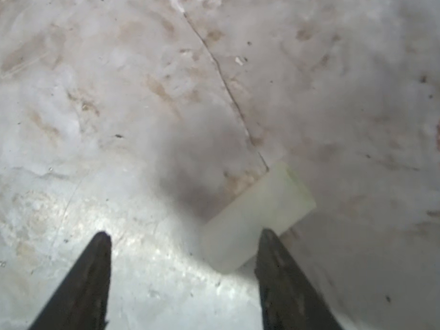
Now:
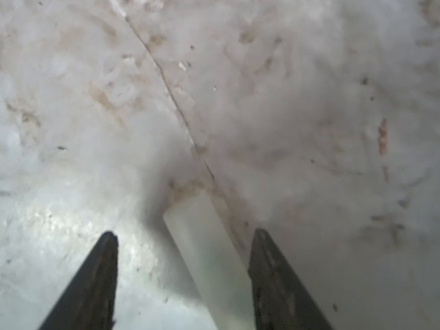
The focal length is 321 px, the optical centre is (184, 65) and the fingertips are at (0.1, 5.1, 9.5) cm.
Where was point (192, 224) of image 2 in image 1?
[244, 212]
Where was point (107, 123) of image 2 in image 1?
[163, 114]
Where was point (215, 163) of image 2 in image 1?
[270, 155]
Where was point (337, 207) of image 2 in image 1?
[392, 202]
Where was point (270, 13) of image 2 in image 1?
[328, 11]
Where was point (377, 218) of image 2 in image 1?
[433, 213]
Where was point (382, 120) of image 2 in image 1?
out of view
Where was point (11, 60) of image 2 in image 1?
[72, 53]
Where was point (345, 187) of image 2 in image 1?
[401, 182]
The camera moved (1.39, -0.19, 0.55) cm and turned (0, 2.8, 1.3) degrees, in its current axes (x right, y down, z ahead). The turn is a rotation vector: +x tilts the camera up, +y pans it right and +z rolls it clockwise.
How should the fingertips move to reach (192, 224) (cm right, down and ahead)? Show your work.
Same point in image 1: (244, 212)
Lens distortion: small
With the camera's turn undone = (244, 212) rotated by (0, -2.8, -1.3) degrees = (231, 210)
Parallax in x = 231 − 192 = 39 px
Pixels from centre = 231 − 184 = 47 px
Depth = (focal length × move right − pixels from centre × move ahead) / parallax = (321 × 1.39 − 47 × 0.55) / 39 = (446.19 − 25.85) / 39 = 420.34 / 39 = 10.8 cm
Right of the camera ≈ 0.3 cm
Down from the camera ≈ 5.0 cm
Offset = (right, down, depth) − fingertips = (0.3, 5.0, 10.8) − (0.1, 5.1, 9.5) = (0.2, -0.1, 1.3) cm
Is that point where the fingertips would close? maybe
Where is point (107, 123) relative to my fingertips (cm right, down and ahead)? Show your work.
Same point in image 1: (163, 114)
Lens distortion: small
With the camera's turn undone = (163, 114) rotated by (0, -2.8, -1.3) degrees = (148, 115)
Parallax in x = 148 − 107 = 41 px
Pixels from centre = 148 − 184 = -36 px
Depth = (focal length × move right − pixels from centre × move ahead) / parallax = (321 × 1.39 − (-36) × 0.55) / 41 = (446.19 − (-19.8)) / 41 = 465.99 / 41 = 11.4 cm
Right of the camera ≈ -2.8 cm
Down from the camera ≈ 1.9 cm
Offset = (right, down, depth) − fingertips = (-2.8, 1.9, 11.4) − (0.1, 5.1, 9.5) = (-2.9, -3.2, 1.9) cm
Is that point where the fingertips would close? no
